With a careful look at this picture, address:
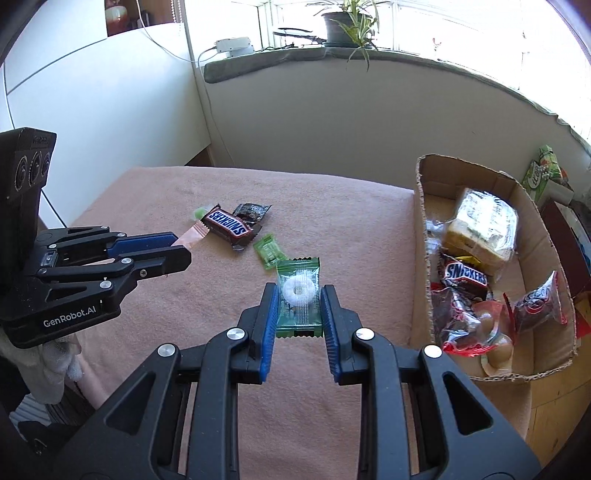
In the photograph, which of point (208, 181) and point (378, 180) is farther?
point (378, 180)

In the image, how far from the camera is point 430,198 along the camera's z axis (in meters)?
0.273

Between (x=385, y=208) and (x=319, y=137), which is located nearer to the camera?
(x=385, y=208)

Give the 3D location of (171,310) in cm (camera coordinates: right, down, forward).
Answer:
(-12.8, 7.9, 19.8)

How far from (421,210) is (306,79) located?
555mm

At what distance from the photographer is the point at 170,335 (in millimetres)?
178

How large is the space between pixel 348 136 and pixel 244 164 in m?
0.404

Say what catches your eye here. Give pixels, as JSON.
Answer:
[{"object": "white ring candy", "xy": [297, 295]}, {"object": "open cardboard box", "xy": [421, 236]}]

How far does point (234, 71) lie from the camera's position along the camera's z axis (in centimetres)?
57.2

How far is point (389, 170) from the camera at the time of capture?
662mm

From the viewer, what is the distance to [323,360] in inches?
6.22

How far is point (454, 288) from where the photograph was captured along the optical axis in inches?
6.04

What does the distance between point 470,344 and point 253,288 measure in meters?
0.194

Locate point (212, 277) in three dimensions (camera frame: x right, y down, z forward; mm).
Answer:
(-89, 46, 226)

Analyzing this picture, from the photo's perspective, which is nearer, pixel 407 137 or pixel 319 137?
pixel 407 137

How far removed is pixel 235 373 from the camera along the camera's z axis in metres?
0.064

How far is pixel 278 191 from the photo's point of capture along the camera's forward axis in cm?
31.5

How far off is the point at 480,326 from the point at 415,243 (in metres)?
0.130
